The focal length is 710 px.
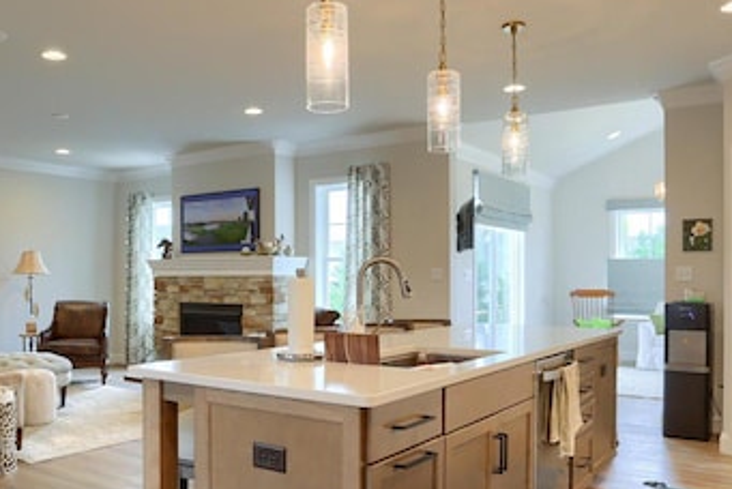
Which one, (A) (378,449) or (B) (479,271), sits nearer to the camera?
(A) (378,449)

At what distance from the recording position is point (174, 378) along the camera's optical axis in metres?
2.09

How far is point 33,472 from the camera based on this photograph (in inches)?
155

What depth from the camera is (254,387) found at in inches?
77.0

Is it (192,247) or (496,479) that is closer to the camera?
(496,479)

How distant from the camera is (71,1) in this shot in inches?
144

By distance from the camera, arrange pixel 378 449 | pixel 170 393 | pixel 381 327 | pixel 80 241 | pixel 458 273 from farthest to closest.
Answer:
1. pixel 80 241
2. pixel 458 273
3. pixel 381 327
4. pixel 170 393
5. pixel 378 449

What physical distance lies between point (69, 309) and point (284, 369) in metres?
6.29

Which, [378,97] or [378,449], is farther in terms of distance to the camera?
[378,97]

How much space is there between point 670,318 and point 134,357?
6334 mm

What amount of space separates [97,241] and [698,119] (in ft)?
22.6

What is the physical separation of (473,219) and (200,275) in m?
3.01

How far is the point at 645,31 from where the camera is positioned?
457 centimetres

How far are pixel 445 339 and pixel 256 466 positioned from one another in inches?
67.6

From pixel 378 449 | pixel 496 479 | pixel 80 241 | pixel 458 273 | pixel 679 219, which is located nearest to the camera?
pixel 378 449

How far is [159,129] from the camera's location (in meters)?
6.90

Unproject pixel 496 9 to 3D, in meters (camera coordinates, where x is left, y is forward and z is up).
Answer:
(-0.66, 4.07, 1.23)

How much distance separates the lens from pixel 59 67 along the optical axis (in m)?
4.77

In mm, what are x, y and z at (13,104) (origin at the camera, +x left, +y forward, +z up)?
(2916, 5678, 1172)

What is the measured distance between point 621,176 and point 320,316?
5521mm

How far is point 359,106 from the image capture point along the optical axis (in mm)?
6183

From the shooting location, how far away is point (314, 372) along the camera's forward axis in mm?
2216

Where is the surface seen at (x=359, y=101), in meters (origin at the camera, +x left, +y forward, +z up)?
(0.08, 6.03, 1.15)
